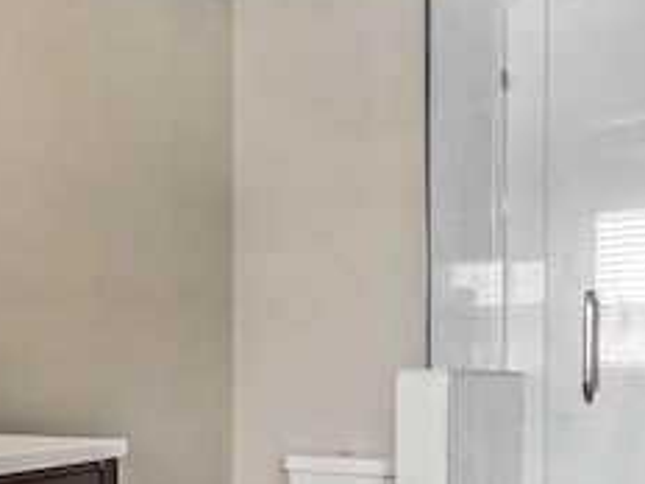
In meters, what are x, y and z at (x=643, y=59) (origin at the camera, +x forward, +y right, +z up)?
(2.80, 0.87, 0.49)

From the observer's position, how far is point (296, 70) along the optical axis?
3.28m

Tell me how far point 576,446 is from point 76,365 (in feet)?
4.80

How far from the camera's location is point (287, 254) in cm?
319

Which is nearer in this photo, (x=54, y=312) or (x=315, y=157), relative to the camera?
(x=54, y=312)

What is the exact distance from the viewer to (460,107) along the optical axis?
8.32ft

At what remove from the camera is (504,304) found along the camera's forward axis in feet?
8.88

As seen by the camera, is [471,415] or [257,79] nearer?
[471,415]

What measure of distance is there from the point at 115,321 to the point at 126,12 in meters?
0.94

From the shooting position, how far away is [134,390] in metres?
2.53

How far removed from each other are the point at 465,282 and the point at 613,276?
0.51 m

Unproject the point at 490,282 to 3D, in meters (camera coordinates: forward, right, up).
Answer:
(2.59, 0.45, -0.13)

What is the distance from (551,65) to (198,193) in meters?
1.14

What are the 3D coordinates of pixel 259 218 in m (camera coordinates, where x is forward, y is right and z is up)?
(3.25, -0.24, 0.08)

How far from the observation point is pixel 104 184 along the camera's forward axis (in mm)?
2485

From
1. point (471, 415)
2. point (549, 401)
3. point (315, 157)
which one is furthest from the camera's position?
point (315, 157)

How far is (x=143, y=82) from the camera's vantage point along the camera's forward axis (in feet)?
9.03

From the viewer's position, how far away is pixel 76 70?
7.93 feet

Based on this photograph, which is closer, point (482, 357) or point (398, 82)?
point (482, 357)

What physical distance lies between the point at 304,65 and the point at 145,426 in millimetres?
1449

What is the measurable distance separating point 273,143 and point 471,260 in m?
1.06

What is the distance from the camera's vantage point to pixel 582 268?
8.98 ft

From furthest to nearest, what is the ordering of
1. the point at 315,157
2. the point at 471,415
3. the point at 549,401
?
the point at 315,157 → the point at 549,401 → the point at 471,415
